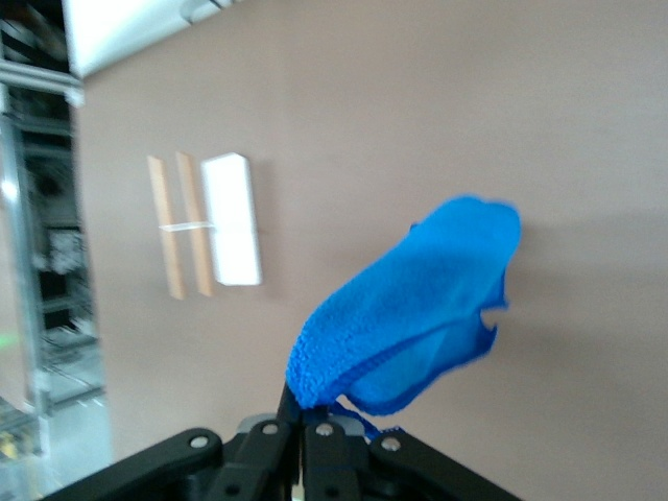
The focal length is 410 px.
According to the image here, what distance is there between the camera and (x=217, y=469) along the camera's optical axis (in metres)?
0.108

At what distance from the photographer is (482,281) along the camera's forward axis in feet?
0.564

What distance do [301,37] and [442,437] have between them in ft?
2.133

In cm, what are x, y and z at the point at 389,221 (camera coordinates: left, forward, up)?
(-7.7, 58.9, 4.4)

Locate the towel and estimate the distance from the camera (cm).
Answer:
[411,308], 15.6 cm

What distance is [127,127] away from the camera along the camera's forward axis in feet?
3.191

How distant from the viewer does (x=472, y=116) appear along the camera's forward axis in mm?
504

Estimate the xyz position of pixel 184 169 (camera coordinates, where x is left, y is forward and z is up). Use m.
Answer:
(0.324, 0.857, 0.176)

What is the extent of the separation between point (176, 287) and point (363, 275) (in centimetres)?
84.4

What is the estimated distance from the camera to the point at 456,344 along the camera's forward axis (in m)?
0.157

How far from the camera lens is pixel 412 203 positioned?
0.564 m

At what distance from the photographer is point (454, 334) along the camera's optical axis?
15.7 cm

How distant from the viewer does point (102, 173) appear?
3.505 ft

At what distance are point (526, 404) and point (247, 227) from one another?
1.759 feet

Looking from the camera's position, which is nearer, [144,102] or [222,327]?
[222,327]

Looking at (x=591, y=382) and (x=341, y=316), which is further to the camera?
(x=591, y=382)

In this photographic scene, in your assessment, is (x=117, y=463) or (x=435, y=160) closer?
(x=117, y=463)

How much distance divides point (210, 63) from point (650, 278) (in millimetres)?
781
